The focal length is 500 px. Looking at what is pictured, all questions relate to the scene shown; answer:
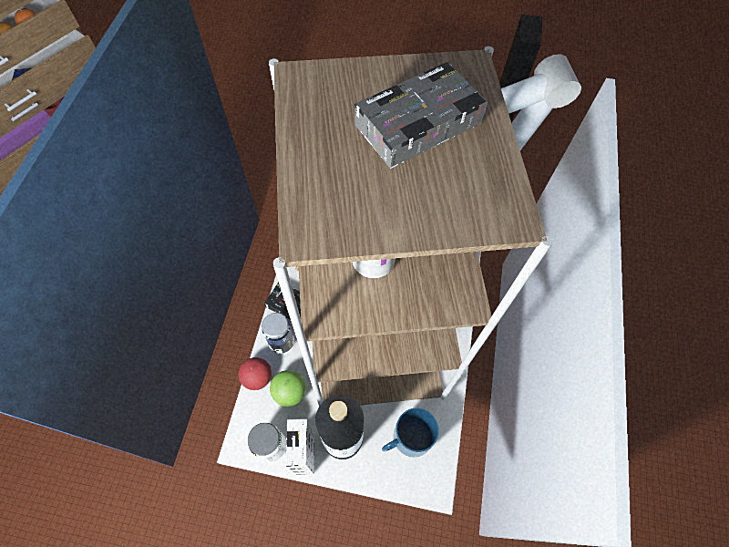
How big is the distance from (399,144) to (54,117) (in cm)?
68.9

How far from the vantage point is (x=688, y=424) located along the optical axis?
68.90 inches

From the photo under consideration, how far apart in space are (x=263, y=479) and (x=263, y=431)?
74.2cm

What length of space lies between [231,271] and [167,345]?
478 mm

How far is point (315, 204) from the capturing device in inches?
21.19

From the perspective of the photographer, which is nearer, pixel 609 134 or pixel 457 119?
pixel 457 119

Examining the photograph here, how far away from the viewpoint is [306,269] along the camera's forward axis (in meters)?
0.765

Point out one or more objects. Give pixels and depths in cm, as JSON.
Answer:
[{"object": "mug", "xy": [414, 433], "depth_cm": 111.6}, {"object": "bottle", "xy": [340, 426], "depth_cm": 85.7}, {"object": "box", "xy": [300, 447], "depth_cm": 93.1}]

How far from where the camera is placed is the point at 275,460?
1082mm

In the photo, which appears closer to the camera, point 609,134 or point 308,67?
point 308,67

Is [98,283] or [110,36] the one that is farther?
[98,283]

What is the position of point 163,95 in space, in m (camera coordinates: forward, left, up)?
(1.187, 0.476, 0.422)

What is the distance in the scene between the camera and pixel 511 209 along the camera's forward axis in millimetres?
539

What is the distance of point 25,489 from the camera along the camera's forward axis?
1630 millimetres

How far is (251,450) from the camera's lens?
100.0 cm

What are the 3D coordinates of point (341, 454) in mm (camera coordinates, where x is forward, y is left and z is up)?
(1012, 47, -366)

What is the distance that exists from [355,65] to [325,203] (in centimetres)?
21.4

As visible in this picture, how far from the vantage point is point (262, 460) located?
1.080 m
